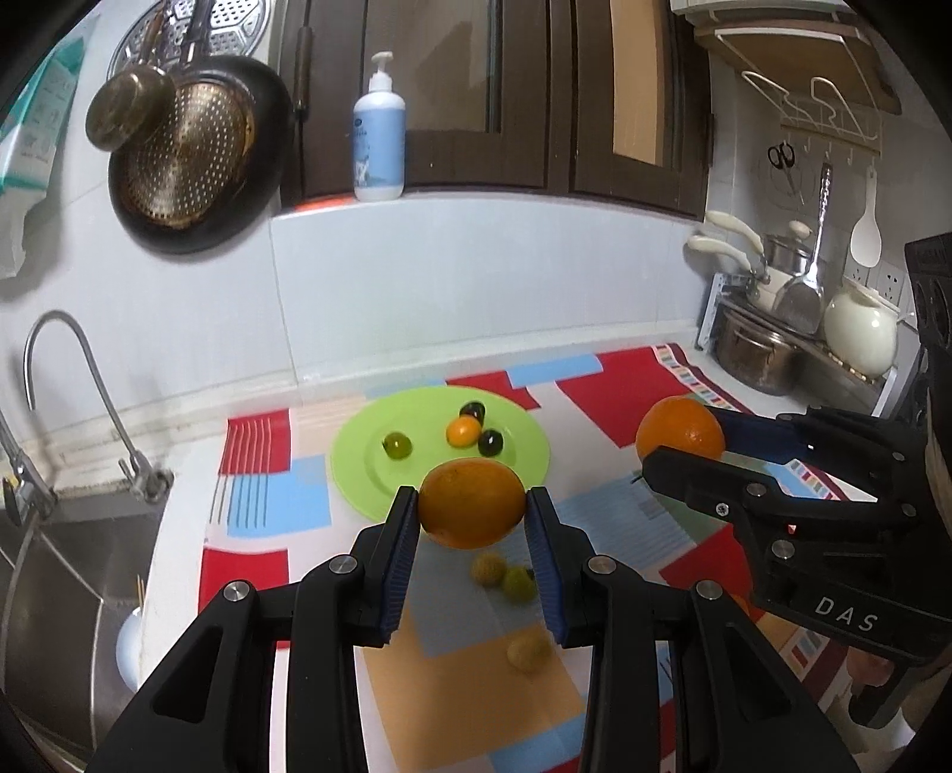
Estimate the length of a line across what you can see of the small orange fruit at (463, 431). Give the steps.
True size ~ 3.7 cm
Opposite edges: (445, 431), (482, 431)
Apparent size = 482 - 445 = 37 px
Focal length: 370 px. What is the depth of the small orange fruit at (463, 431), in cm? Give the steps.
Distance from the camera = focal length * true size / apparent size = 370 * 3.7 / 37 = 37.0 cm
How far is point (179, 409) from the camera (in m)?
0.362
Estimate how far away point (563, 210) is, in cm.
42.0
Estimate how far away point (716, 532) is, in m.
0.282
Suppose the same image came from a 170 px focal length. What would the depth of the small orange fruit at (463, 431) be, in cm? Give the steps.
Distance from the camera = focal length * true size / apparent size = 170 * 3.7 / 37 = 17.0 cm
